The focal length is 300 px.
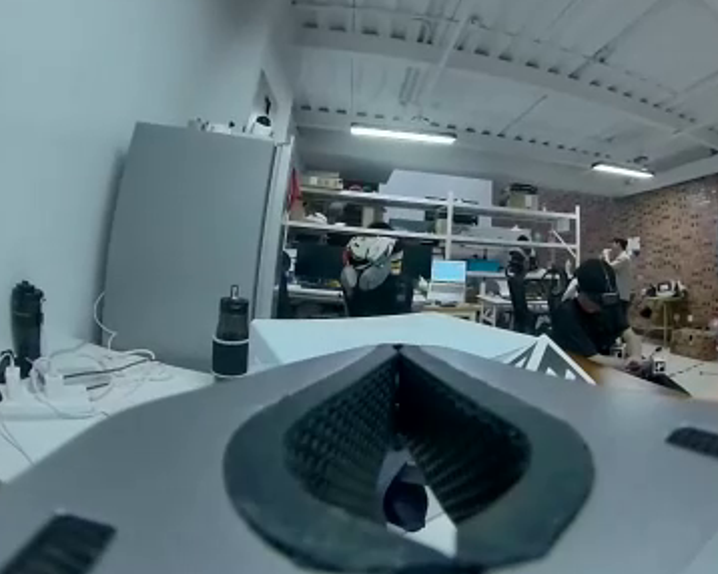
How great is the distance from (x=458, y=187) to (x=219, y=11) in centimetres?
360.3

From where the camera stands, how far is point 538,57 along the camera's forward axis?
1.774 metres

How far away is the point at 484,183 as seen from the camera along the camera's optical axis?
3.917m

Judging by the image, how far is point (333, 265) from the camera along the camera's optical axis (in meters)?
3.370

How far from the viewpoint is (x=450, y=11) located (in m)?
1.494

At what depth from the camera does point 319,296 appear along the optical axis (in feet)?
10.009

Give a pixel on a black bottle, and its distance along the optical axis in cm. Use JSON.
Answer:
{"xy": [231, 336], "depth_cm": 74.1}

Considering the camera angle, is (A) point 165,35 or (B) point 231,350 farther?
(A) point 165,35

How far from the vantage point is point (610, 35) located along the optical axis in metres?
1.280

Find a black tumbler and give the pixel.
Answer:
(25,324)

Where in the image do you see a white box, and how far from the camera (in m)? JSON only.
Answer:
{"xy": [349, 336], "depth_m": 0.532}

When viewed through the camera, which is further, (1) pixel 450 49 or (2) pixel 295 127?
(2) pixel 295 127

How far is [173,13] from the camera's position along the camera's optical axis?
0.830 metres

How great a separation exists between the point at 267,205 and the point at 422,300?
2209mm

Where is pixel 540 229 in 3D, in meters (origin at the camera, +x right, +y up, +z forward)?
(2.764, 0.756, 4.095)

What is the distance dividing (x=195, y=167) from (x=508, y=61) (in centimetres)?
258.8

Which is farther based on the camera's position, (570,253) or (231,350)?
(570,253)

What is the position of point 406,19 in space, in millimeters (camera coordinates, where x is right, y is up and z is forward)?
(317, 1958, 1649)

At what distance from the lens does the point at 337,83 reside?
2.746m

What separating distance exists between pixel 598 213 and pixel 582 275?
4.284 m
